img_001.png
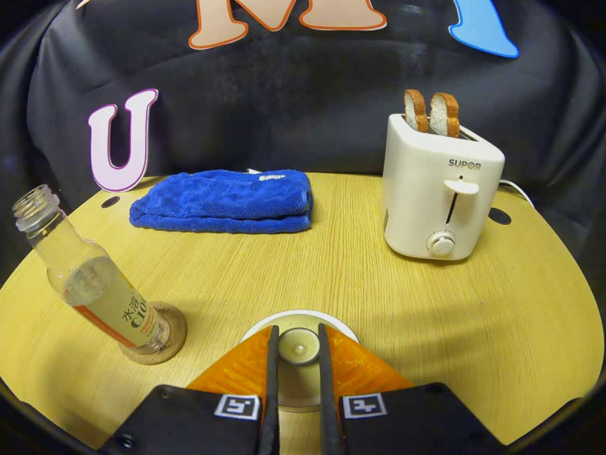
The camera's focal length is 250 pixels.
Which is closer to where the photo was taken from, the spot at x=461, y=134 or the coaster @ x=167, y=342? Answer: the coaster @ x=167, y=342
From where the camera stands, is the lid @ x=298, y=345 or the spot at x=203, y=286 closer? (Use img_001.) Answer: the lid @ x=298, y=345
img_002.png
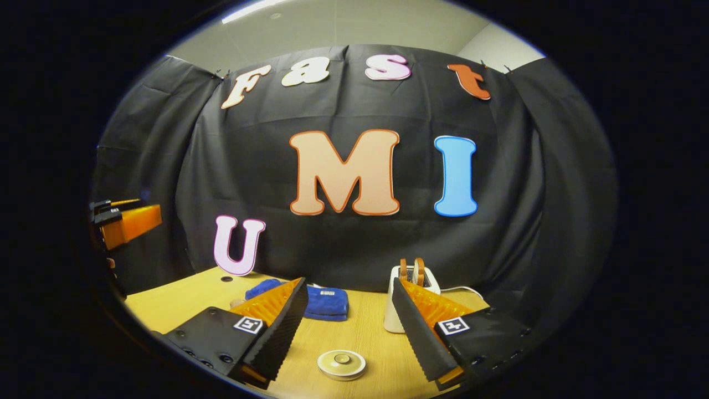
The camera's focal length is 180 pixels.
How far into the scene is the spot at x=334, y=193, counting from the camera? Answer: 23.2 inches
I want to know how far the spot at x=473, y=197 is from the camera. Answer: 20.6 inches
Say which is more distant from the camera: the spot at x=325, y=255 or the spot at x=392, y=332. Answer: the spot at x=325, y=255
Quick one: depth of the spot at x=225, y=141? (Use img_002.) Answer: 22.0 inches
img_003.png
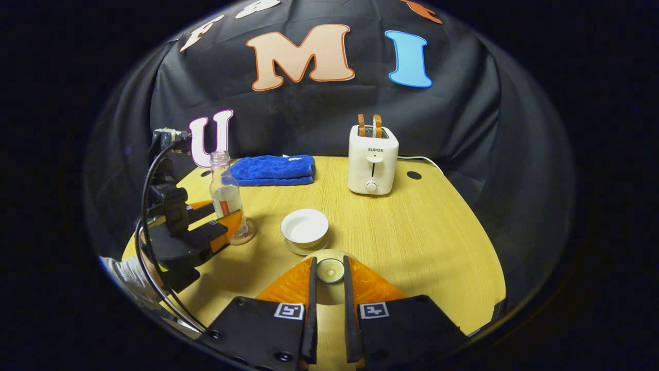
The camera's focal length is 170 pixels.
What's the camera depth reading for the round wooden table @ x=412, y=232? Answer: 12.5 inches
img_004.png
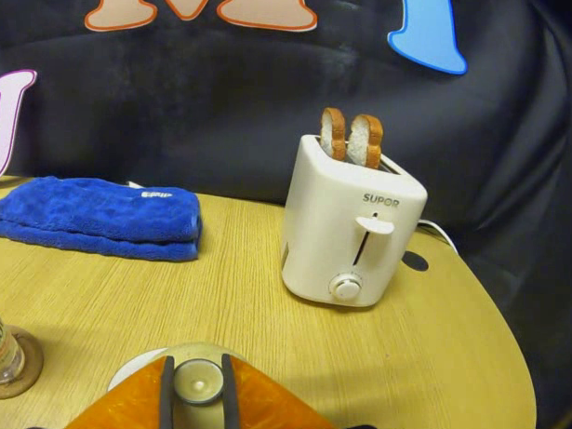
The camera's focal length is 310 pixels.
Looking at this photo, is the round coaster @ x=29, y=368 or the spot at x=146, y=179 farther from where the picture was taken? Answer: the spot at x=146, y=179
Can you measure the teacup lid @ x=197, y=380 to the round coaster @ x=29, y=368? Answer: 6.9 inches
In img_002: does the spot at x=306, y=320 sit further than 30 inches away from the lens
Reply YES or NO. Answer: NO
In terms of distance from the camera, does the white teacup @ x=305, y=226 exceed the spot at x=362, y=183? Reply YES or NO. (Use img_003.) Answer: NO
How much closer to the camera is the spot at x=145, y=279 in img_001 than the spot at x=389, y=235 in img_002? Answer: 12.0 inches
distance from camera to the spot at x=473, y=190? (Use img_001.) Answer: 7.8 inches
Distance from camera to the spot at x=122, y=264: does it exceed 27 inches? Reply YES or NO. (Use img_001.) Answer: NO
